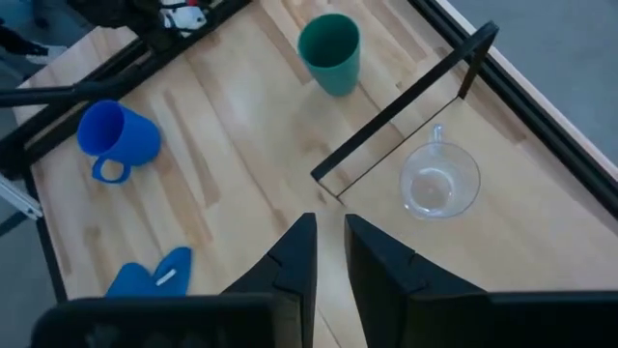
Input: Which way is the pale shelf board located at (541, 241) from the fingertips, left or right, and how far?
Output: 9.5 inches to the right
Input: camera view, up or down, to get the fingers pointed at the pale shelf board
Output: down
Input: After going 3 inches forward, am I still short of the pale shelf board? True or false?
Output: true
Input: How much more must the gripper move forward for its fingers to be level with the dark green cup?
Output: approx. 14.7 inches
